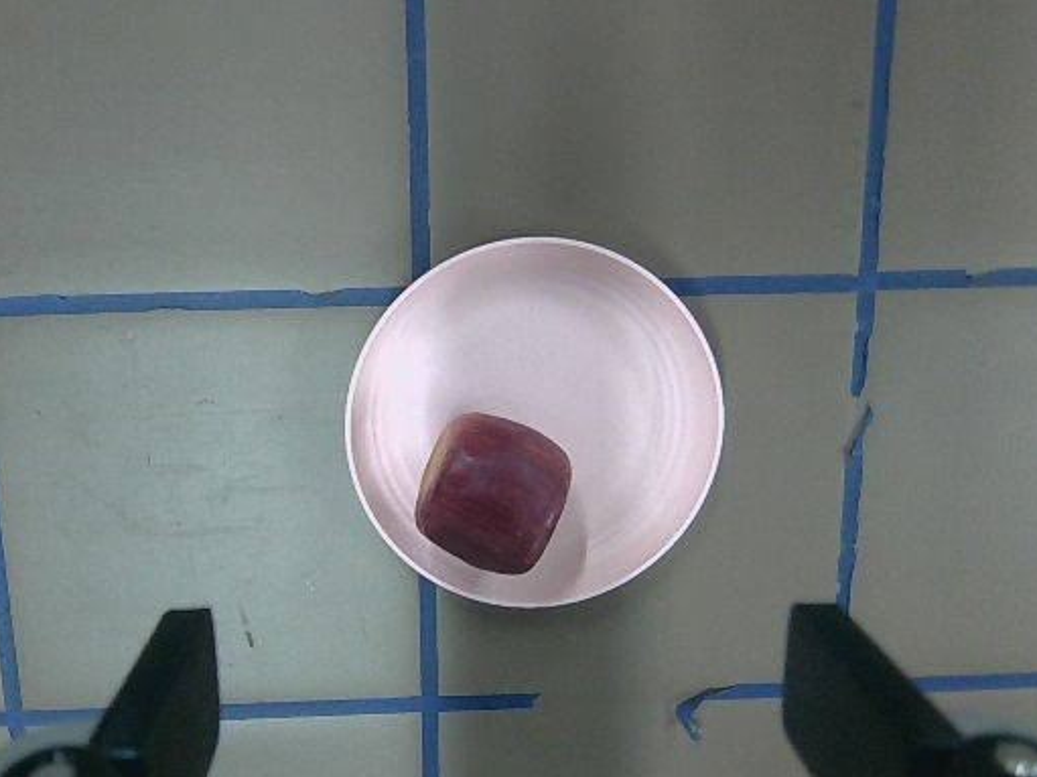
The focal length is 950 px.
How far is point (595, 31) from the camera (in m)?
0.48
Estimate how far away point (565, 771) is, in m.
0.56
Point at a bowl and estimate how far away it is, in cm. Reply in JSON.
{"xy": [550, 333], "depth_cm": 50.8}
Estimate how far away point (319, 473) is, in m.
0.52
